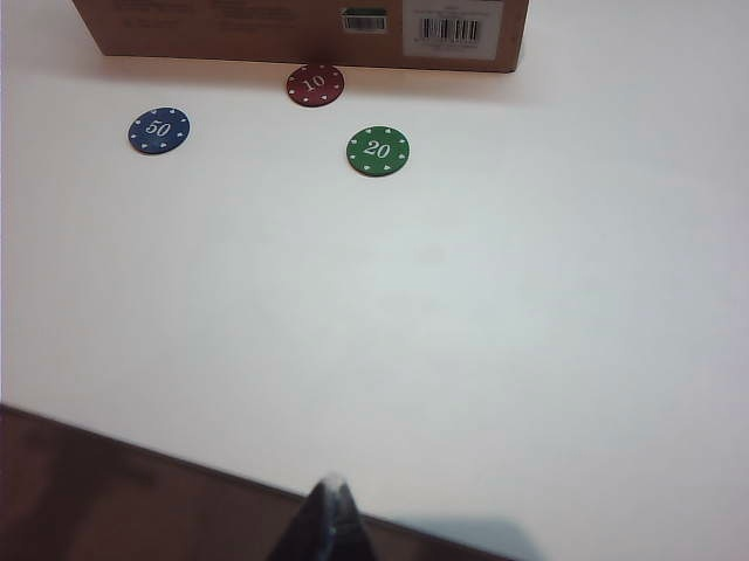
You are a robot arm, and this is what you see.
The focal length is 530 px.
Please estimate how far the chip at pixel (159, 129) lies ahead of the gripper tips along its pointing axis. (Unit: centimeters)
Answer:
27.9 centimeters
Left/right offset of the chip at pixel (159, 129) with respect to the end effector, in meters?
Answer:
0.139 meters to the left
